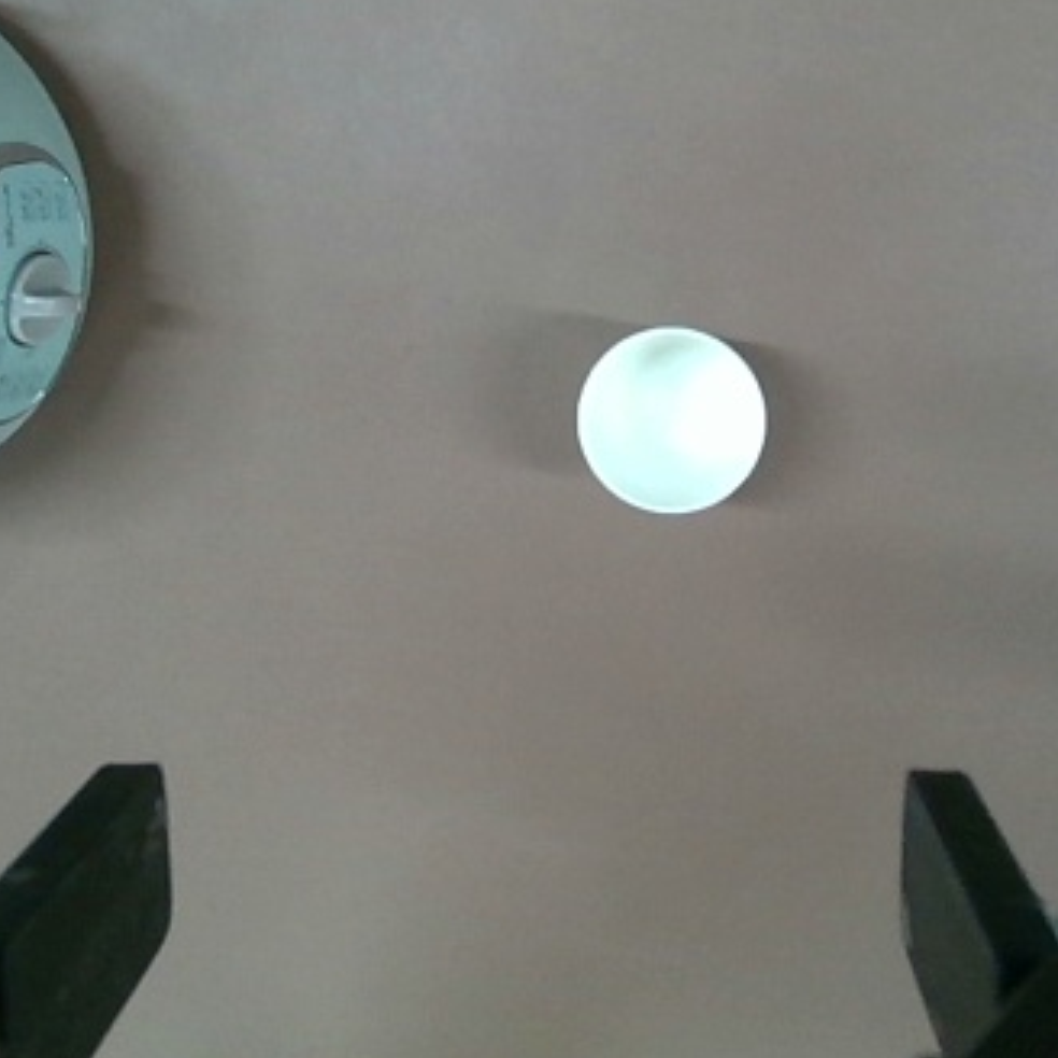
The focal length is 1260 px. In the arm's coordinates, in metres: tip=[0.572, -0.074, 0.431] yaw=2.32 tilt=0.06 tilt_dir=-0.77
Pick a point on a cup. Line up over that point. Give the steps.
Cup: at (672, 417)
Where the gripper would land: (645, 434)
Gap right in the image ≈ 0.011 m
Gap up in the image ≈ 0.006 m
Image right, in the arm's axes = (cos(yaw), sin(yaw)) = (cos(2.32), sin(2.32)) = (-0.681, 0.732)
Image up, in the arm's axes = (-sin(yaw), cos(yaw)) = (-0.732, -0.681)
Move = gap right × image right + gap up × image up = 0.011 × (-0.681, 0.732) + 0.006 × (-0.732, -0.681) = (-0.012, 0.004) m
Goal = tip + move = (0.572, -0.074) + (-0.012, 0.004) = (0.560, -0.070) m
Distance to move = √((-0.012)² + 0.004²) = 0.013 m
Lined up before the move (within 0.02 m)? 0.013 < 0.02, so yes
